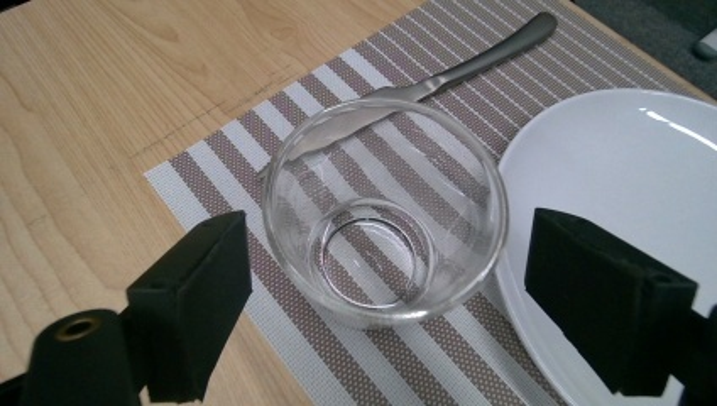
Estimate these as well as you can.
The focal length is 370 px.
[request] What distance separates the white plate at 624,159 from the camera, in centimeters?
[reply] 21.1 cm
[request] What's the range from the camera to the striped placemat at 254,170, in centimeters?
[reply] 20.5 cm
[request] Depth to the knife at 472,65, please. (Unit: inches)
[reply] 9.2 in
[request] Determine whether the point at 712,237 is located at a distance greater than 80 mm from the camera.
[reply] yes
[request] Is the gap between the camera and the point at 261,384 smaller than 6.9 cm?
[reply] no
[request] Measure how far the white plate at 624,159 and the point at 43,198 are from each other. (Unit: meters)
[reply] 0.323 m
